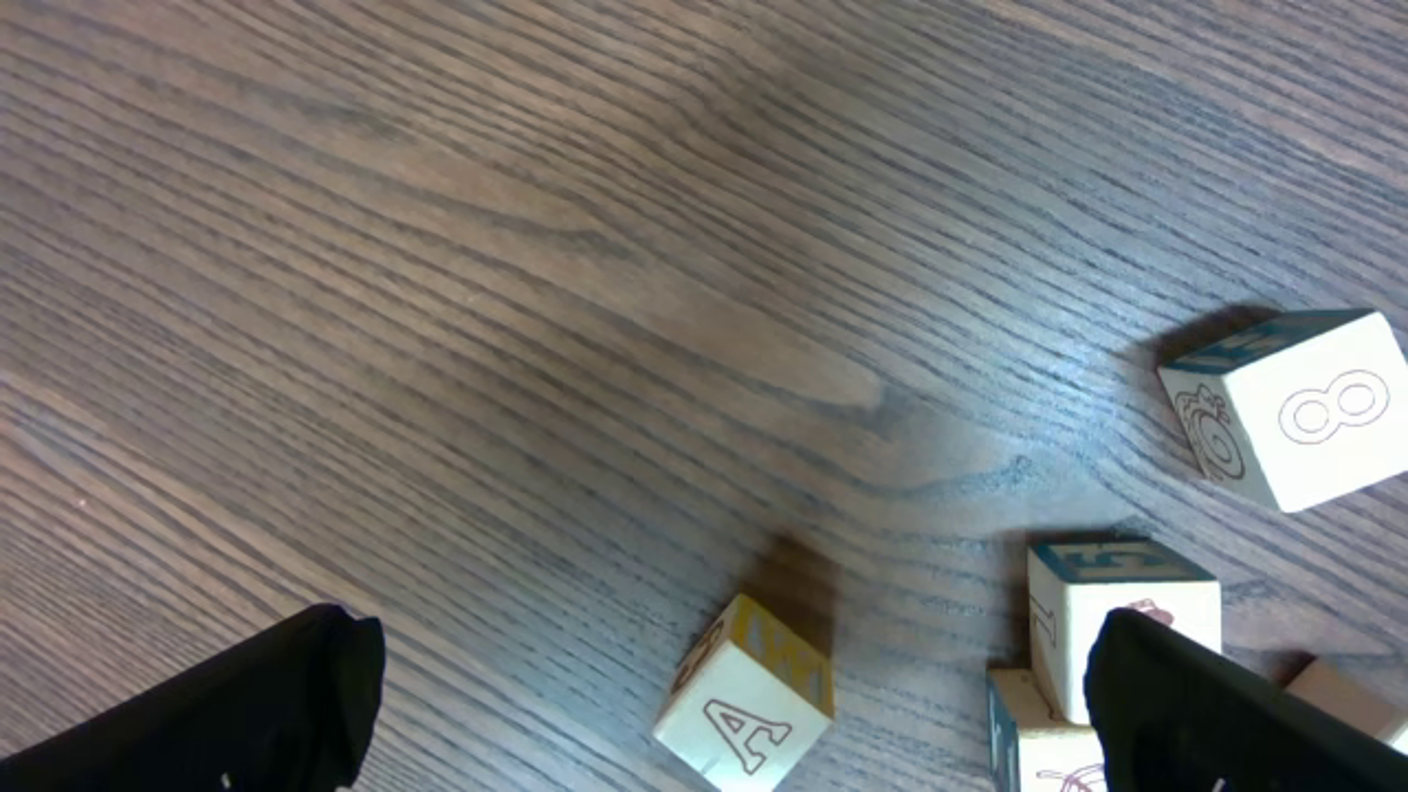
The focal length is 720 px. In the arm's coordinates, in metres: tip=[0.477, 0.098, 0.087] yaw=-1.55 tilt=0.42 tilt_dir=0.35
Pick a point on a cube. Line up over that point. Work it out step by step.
Cube: pixel (1288, 397)
Going straight down, the gripper lands at: (754, 506)
Offset right in the picture ≈ 0.106 m
Offset up in the picture ≈ 0.032 m
Picture right, in the arm's axes = (cos(yaw), sin(yaw)) = (cos(-1.55), sin(-1.55)) = (0.021, -1.000)
Picture up, in the arm's axes = (-sin(yaw), cos(yaw)) = (1.000, 0.021)
Move = offset right × picture right + offset up × picture up = 0.106 × (0.021, -1.000) + 0.032 × (1.000, 0.021) = (0.034, -0.105) m
New position = tip + move = (0.477, 0.098) + (0.034, -0.105) = (0.511, -0.007) m
Distance to move = √(0.034² + (-0.105)²) = 0.110 m
Lined up before the move (within 0.02 m)? 0.110 ≥ 0.02, so no
